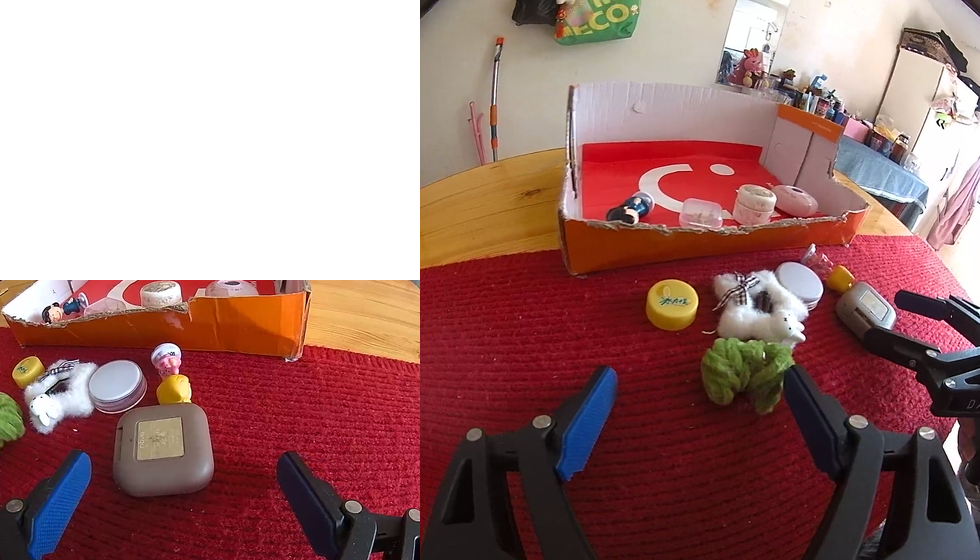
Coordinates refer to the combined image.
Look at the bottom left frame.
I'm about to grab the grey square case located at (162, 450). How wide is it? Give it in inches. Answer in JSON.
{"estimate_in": 2}
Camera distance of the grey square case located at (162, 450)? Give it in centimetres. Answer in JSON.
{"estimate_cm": 11}
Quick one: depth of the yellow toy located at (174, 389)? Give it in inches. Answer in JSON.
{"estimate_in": 6}
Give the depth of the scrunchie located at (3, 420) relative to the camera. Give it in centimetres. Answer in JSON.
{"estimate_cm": 13}
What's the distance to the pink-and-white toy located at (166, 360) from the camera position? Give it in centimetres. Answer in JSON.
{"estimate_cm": 16}
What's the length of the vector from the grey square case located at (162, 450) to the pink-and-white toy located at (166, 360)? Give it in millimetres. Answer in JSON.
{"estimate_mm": 64}
